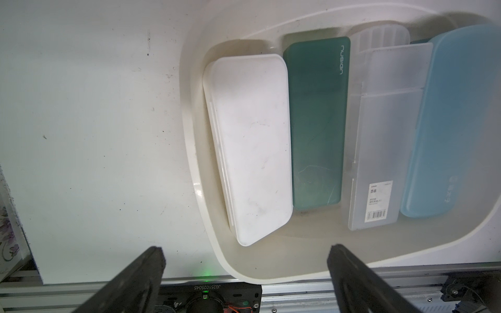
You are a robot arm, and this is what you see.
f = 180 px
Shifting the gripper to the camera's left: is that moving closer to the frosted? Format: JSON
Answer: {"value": "no"}
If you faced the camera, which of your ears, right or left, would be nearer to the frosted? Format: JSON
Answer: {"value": "left"}
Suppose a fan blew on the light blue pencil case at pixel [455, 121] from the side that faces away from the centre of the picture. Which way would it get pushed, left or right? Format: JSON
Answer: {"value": "left"}
